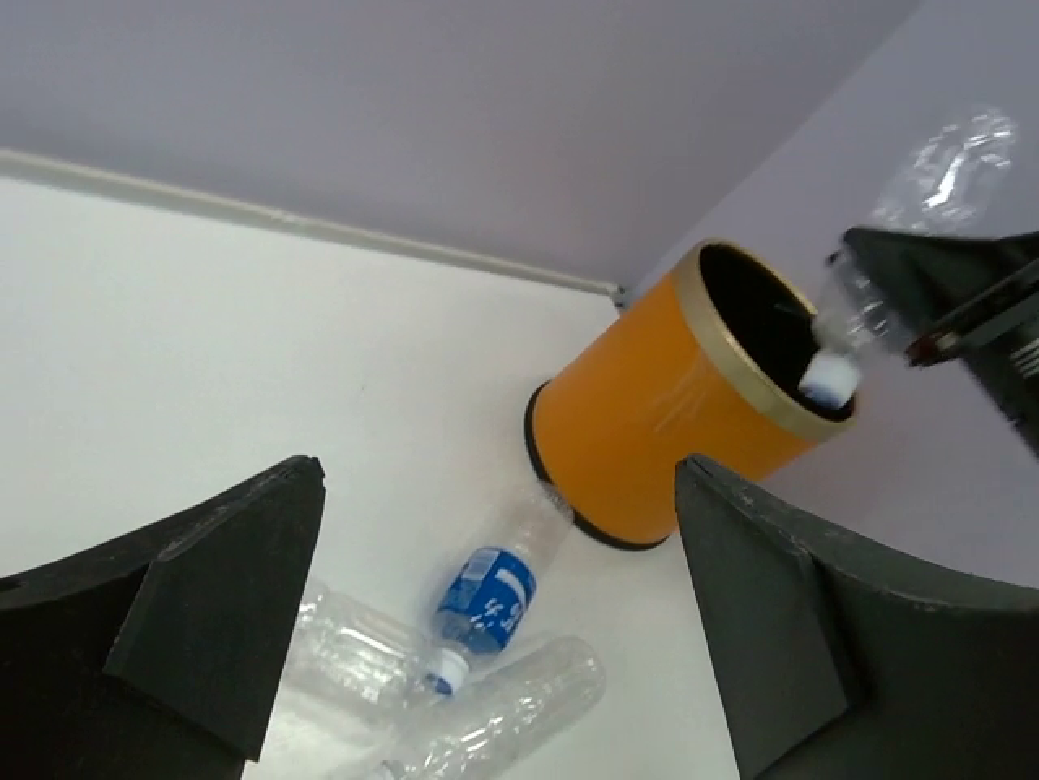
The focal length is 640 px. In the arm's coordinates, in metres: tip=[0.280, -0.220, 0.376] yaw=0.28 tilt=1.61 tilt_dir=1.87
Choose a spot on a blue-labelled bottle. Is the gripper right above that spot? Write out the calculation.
Blue-labelled bottle: pixel (486, 598)
Going straight down, the gripper lands at: (188, 764)
Offset right in the picture ≈ 0.167 m
Offset up in the picture ≈ 0.123 m
Picture right, in the arm's axes = (cos(yaw), sin(yaw)) = (cos(0.28), sin(0.28)) = (0.961, 0.276)
Picture up, in the arm's axes = (-sin(yaw), cos(yaw)) = (-0.276, 0.961)
Move = offset right × picture right + offset up × picture up = 0.167 × (0.961, 0.276) + 0.123 × (-0.276, 0.961) = (0.127, 0.164) m
Target = tip + move = (0.280, -0.220) + (0.127, 0.164) = (0.407, -0.056) m
Length of the move = √(0.127² + 0.164²) = 0.207 m
Lined up (within 0.02 m)? 0.207 ≥ 0.02, so no
